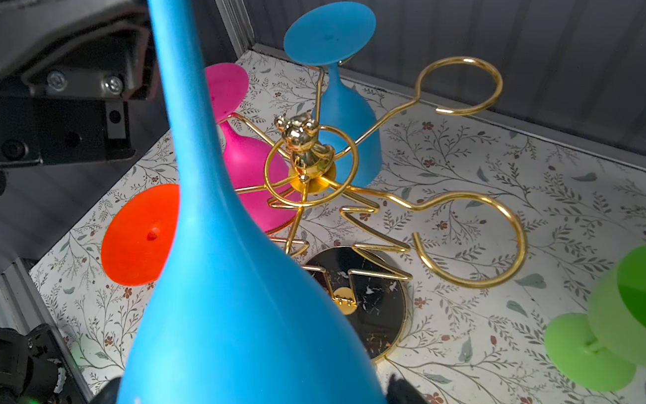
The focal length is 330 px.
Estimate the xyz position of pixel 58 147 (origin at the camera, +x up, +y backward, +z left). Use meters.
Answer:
(0.022, -0.126, 0.113)

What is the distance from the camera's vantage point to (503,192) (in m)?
0.53

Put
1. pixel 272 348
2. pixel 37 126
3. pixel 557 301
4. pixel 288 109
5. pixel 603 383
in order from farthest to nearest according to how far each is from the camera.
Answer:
1. pixel 288 109
2. pixel 557 301
3. pixel 603 383
4. pixel 37 126
5. pixel 272 348

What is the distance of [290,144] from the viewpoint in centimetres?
21.6

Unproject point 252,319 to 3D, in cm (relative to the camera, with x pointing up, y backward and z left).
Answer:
(-2.1, -6.3, 1.4)

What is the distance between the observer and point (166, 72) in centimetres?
6.3

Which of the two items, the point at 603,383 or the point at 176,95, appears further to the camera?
the point at 603,383

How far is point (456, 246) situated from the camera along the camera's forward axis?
0.50 metres

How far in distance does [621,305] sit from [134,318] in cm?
58.5

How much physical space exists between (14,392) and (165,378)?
21.94 inches

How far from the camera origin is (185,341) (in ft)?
0.20

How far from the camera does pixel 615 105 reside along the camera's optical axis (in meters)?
0.53

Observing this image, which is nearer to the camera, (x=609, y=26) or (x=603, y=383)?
(x=603, y=383)

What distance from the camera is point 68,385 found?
1.489 feet

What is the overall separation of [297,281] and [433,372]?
0.41 metres

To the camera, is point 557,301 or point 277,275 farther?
point 557,301

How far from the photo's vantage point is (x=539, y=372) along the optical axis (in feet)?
1.35

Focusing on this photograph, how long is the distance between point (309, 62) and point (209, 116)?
8.82 inches

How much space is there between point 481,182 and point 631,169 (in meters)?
0.17

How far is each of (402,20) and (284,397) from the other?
648mm

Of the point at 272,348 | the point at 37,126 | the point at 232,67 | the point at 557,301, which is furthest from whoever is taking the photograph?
the point at 557,301

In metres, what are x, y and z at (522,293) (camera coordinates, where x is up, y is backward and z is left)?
(-0.106, -0.457, -0.237)

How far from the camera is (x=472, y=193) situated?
52.2 cm
